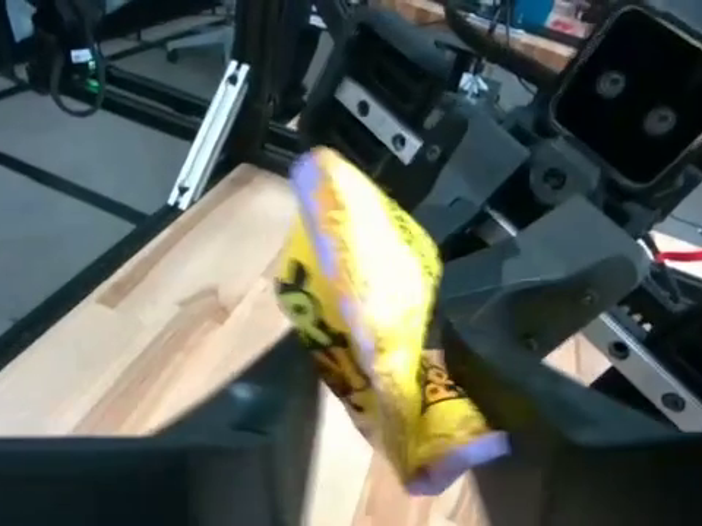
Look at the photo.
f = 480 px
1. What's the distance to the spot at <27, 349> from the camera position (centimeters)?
30.2
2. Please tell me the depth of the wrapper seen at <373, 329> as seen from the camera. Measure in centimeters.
8.0
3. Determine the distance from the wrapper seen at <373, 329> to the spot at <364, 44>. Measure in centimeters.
12.8
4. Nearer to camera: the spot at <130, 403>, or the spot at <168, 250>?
spot at <130, 403>
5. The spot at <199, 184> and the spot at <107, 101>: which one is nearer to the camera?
spot at <199, 184>
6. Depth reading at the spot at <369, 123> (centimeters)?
17.3
